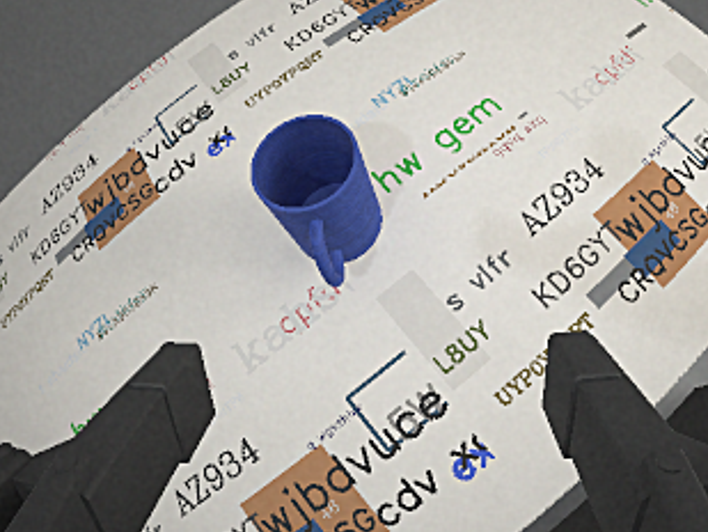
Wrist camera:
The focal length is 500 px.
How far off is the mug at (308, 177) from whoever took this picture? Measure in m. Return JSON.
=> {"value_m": 0.43}
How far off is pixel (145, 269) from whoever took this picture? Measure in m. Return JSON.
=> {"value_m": 0.47}
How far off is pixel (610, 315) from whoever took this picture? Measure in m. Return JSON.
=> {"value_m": 0.37}
